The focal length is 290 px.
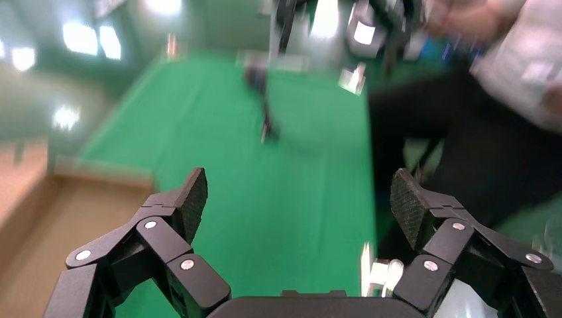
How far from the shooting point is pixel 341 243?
1.534 ft

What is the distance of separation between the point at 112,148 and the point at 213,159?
0.183m

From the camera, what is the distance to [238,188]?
1.657 ft

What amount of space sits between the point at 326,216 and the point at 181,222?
395 millimetres

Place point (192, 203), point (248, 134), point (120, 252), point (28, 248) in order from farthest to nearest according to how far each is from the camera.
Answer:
point (248, 134)
point (28, 248)
point (192, 203)
point (120, 252)

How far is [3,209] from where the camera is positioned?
40.4cm

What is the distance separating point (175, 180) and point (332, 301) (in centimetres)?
47.1

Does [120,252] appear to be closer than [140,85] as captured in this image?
Yes

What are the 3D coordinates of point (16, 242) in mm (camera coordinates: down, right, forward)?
(114, -378, 408)

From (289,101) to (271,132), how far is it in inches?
4.15

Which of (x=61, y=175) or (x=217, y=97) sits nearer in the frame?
(x=61, y=175)

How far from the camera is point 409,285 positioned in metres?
0.079

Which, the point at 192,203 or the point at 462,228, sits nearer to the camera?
the point at 462,228

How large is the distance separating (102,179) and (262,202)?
270 millimetres

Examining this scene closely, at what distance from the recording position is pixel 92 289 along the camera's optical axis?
0.080 metres

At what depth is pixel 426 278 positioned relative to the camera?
81 millimetres

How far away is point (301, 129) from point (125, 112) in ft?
1.164

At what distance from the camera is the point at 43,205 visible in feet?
1.449

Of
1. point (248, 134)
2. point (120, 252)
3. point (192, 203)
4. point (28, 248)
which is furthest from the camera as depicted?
point (248, 134)

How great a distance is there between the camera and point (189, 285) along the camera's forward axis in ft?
0.262

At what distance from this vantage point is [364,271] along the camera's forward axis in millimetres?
445

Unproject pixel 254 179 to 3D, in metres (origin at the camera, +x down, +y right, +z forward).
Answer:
(0.030, -0.048, 0.519)

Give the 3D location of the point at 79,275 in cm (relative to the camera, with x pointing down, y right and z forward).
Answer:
(3.3, -5.9, 8.3)
